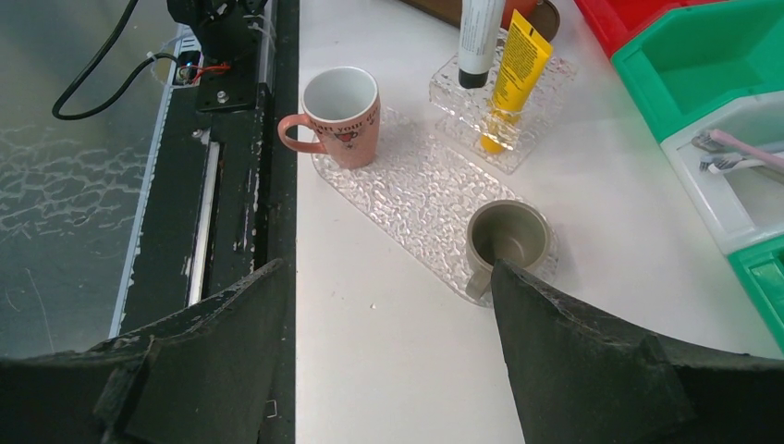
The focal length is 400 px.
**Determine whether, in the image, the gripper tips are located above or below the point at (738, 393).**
above

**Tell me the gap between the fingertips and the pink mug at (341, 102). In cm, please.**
27.5 centimeters

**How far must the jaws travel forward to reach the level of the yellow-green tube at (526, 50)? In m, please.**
0.213 meters

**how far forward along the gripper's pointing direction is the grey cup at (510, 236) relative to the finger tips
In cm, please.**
13.3 centimeters

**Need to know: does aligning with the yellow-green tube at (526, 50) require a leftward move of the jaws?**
no

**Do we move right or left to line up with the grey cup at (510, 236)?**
right

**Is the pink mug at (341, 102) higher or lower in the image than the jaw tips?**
higher

